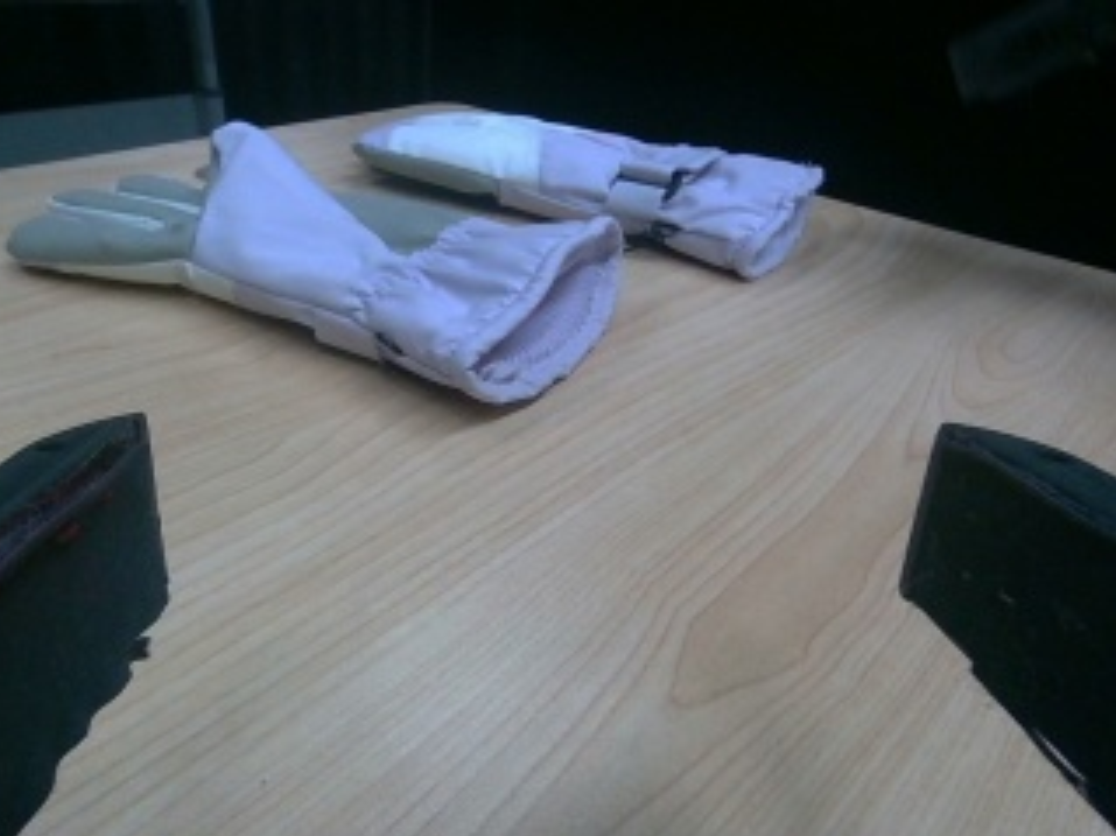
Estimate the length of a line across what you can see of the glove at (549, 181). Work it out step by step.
Physical span: about 24.0 cm
Edge pixels: (354, 148), (802, 225)
Apparent span = sqrt((802 - 354)^2 + (225 - 148)^2) = 455 px
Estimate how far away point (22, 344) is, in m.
0.269
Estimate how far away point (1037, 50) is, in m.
0.282
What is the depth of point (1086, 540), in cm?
6.6
